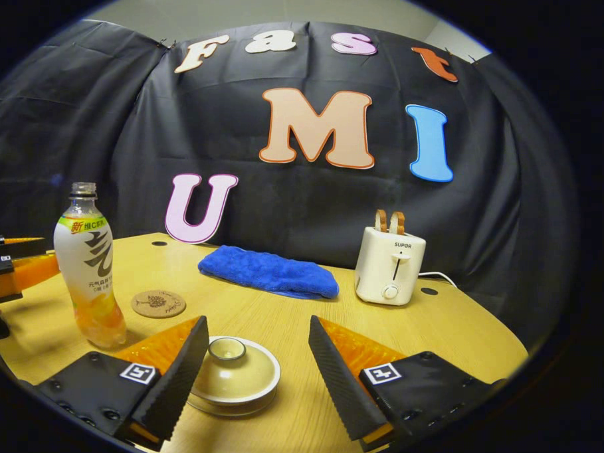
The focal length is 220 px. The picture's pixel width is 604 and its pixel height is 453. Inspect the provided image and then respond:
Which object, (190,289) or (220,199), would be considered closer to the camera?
(190,289)

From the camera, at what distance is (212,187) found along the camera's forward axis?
0.736 meters

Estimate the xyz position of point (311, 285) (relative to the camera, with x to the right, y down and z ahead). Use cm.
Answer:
(2.2, 13.7, 42.1)

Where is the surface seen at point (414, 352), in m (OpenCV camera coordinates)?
(0.182, 0.208, 0.232)

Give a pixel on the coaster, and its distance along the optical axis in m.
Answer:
(157, 303), 0.258 m

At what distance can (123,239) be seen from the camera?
1.947 feet

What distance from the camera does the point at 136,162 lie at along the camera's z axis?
796 mm

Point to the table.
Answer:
(467,343)

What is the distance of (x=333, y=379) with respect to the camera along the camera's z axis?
3.13 inches

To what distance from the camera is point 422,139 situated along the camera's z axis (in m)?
0.578

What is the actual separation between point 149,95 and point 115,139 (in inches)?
13.98

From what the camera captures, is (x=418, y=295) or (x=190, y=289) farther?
(x=418, y=295)

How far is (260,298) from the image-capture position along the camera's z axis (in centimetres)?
38.0

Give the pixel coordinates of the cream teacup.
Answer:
(233, 372)

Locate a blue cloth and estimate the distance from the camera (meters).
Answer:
(268, 271), 0.477 meters

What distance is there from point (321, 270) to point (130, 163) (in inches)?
43.91

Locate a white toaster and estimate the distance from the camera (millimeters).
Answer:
(389, 264), 397 millimeters

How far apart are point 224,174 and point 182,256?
383 millimetres

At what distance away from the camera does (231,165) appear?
0.723 meters

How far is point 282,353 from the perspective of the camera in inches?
8.87

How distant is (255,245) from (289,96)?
25.62 inches

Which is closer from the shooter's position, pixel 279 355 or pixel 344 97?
pixel 279 355
